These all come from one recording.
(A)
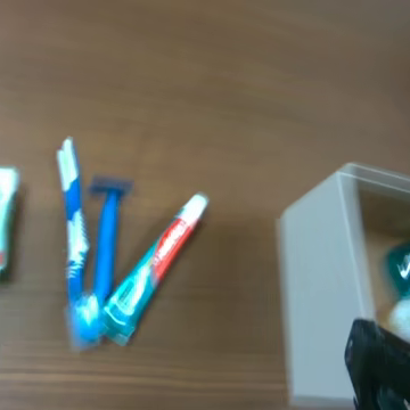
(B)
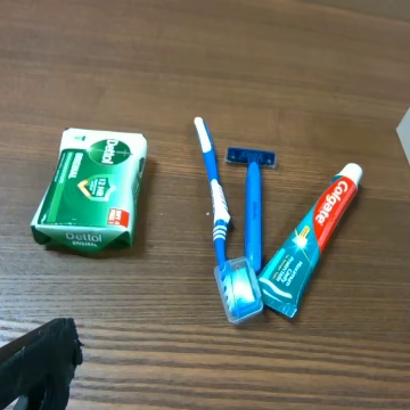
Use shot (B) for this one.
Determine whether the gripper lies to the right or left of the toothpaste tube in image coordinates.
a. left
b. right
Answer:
a
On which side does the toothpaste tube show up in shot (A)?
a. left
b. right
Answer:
a
